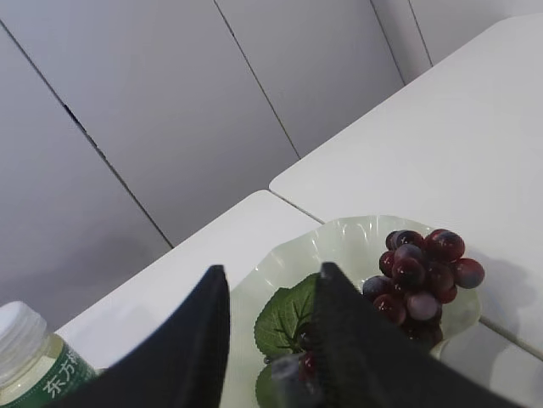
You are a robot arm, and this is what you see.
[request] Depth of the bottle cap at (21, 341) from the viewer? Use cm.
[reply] 20.0
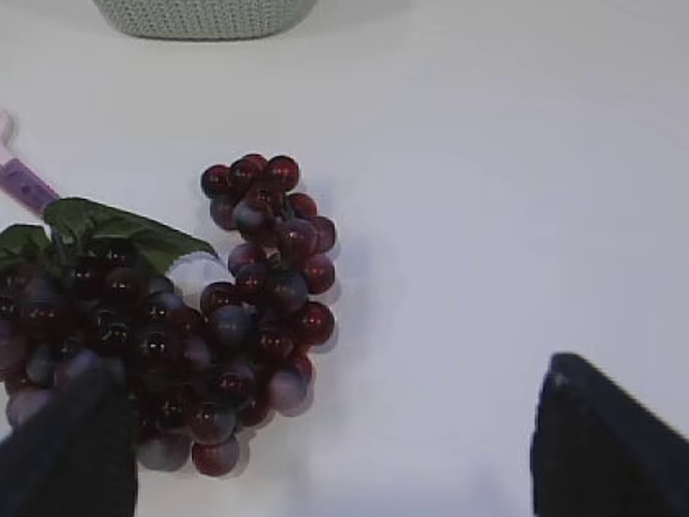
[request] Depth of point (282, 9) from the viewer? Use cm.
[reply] 47.1
